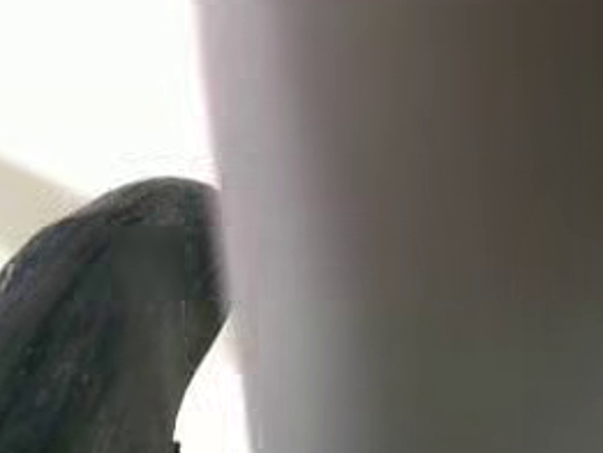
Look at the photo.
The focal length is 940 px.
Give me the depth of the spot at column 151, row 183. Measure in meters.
0.086 m
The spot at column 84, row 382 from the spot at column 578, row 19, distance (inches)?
1.6 in
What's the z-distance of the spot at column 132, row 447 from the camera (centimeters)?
7.5 cm
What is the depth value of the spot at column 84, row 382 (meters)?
0.068 m
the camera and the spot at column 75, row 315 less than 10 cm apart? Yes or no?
yes
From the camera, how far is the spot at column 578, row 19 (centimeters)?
4.7 cm
